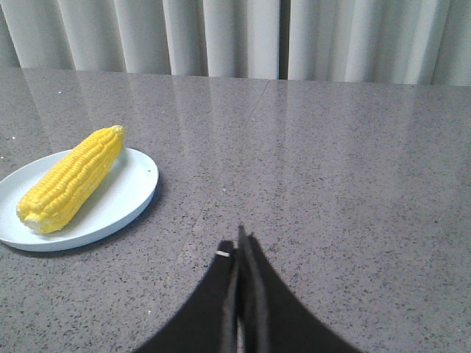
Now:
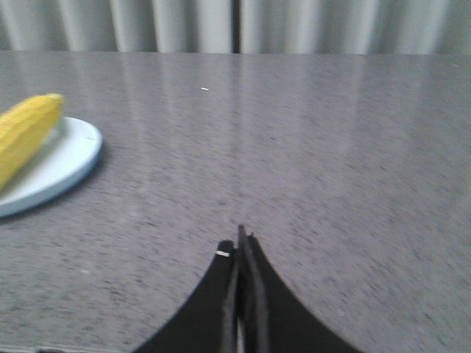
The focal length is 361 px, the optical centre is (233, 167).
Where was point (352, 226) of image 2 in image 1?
[402, 284]
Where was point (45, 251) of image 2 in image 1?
[113, 286]
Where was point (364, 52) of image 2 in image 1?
[416, 83]
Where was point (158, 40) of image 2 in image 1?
[208, 64]
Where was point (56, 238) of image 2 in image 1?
[122, 274]
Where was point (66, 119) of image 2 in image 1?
[127, 150]
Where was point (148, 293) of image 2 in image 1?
hidden
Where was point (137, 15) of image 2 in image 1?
[190, 40]
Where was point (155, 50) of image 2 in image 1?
[205, 74]
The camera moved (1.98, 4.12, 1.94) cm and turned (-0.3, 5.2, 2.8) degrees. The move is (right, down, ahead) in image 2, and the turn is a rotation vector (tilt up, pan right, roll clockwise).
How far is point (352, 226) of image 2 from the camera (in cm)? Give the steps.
In image 1: (402, 284)
Lens distortion: small
With the camera's turn undone = (402, 284) rotated by (0.3, -5.2, -2.8) degrees = (369, 270)
Shift in y = 270 - 226 = 44 px
Pixels from centre = 270 - 167 = 103 px
Depth = (focal length * move down - pixels from centre * move ahead) / shift = (361 * 4.12 - 103 * 1.94) / 44 = (1487.32 - 199.82) / 44 = 1287.5 / 44 = 29.3 cm
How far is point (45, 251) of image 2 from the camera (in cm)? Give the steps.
In image 1: (113, 286)
Lens distortion: small
With the camera's turn undone = (113, 286) rotated by (0.3, -5.2, -2.8) degrees = (82, 295)
Shift in y = 295 - 251 = 44 px
Pixels from centre = 295 - 167 = 128 px
Depth = (focal length * move down - pixels from centre * move ahead) / shift = (361 * 4.12 - 128 * 1.94) / 44 = (1487.32 - 248.32) / 44 = 1239 / 44 = 28.2 cm
